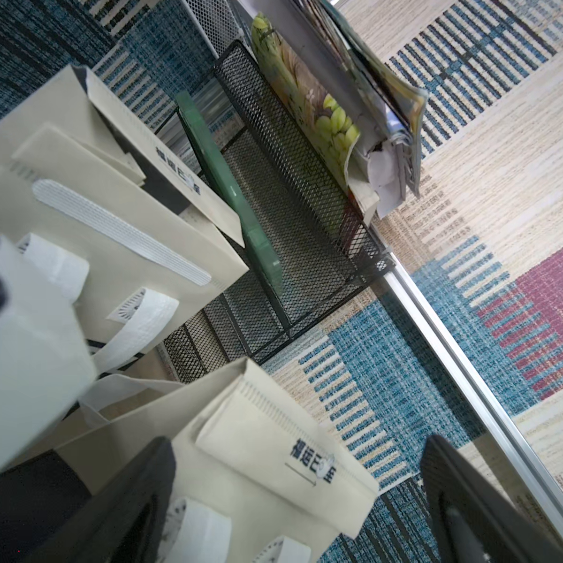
hand lateral shift for the white strip at (50, 192) (cm; positive means right)	-9
Aim at the white strip at (50, 192) image vertical direction	up
camera range to the white strip at (50, 192) (cm)	12
